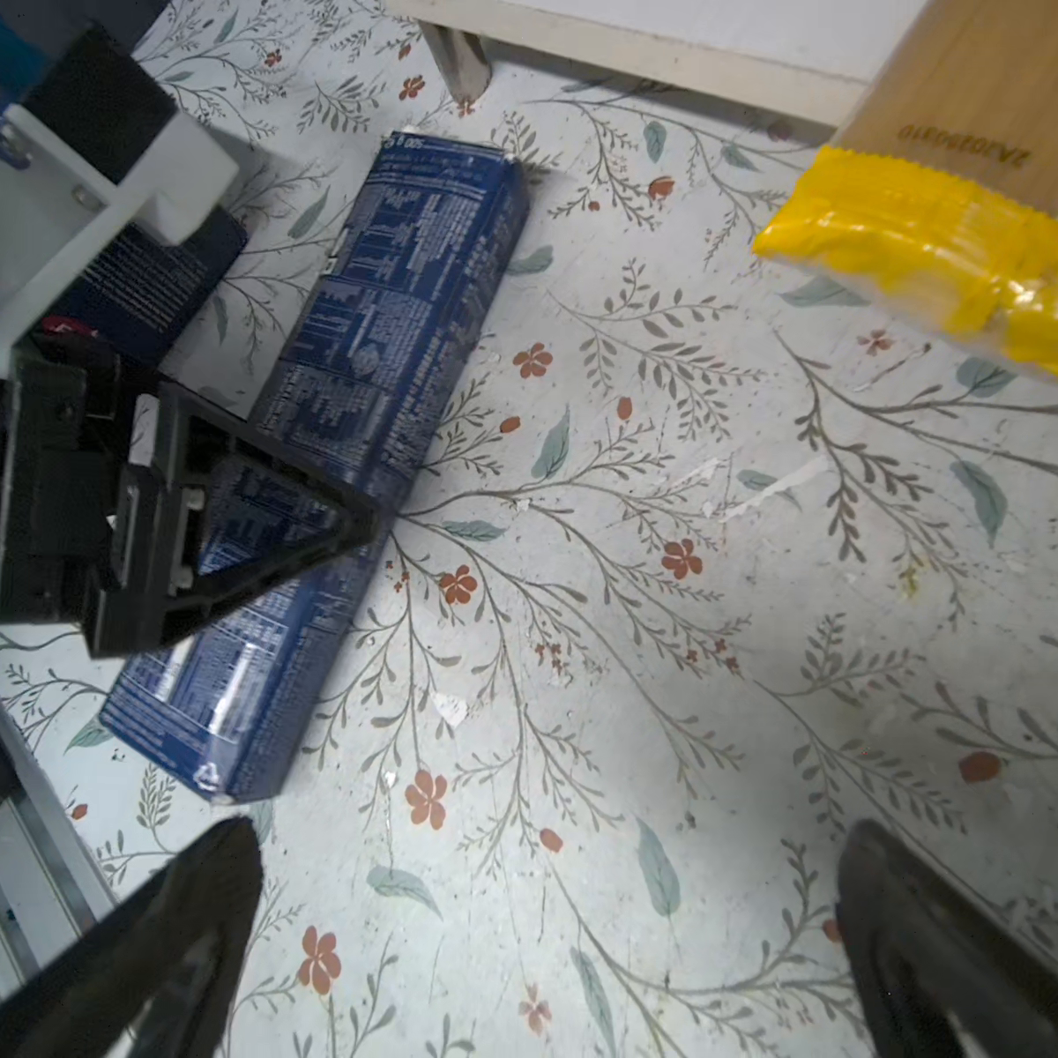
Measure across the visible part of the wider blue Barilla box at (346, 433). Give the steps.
Physical span ≈ 27.0 cm
Edge pixels: (176, 777), (489, 146)
Apparent span = √((489 − 176)² + (777 − 146)²) = 704 px
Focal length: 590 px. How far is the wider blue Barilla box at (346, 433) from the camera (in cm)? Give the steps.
Distance from the camera = focal length × physical span / apparent span = 590 × 27.0 / 704 = 22.6 cm
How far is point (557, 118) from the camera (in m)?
0.298
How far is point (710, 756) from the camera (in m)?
0.193
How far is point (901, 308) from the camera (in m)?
0.145
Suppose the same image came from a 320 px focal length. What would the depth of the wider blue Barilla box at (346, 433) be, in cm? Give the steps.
Distance from the camera = focal length × physical span / apparent span = 320 × 27.0 / 704 = 12.3 cm
